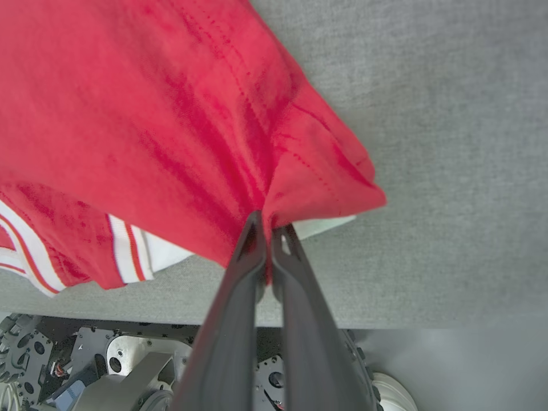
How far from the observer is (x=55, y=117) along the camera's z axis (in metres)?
0.136

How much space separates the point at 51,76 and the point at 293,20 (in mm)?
122

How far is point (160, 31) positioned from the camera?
0.395 feet

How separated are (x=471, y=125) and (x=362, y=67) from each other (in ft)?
0.166

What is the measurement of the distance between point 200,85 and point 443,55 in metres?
0.102

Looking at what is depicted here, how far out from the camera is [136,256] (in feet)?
0.485

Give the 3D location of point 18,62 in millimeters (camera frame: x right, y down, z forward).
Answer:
(-132, -74, 134)

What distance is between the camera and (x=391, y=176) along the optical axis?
0.125 metres

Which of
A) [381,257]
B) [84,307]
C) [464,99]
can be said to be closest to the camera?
[464,99]

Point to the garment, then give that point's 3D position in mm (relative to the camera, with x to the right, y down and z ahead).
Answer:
(128, 103), at (-70, -49, 130)

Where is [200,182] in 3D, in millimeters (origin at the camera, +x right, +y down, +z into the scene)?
(-35, -11, 132)

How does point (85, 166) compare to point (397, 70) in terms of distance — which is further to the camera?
point (85, 166)

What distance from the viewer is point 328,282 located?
142mm

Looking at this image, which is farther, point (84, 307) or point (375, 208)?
point (84, 307)

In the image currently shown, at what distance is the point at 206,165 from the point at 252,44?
2.16 inches

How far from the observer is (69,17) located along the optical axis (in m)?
0.123

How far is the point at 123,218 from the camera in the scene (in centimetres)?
14.2

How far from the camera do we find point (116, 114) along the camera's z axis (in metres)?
0.132
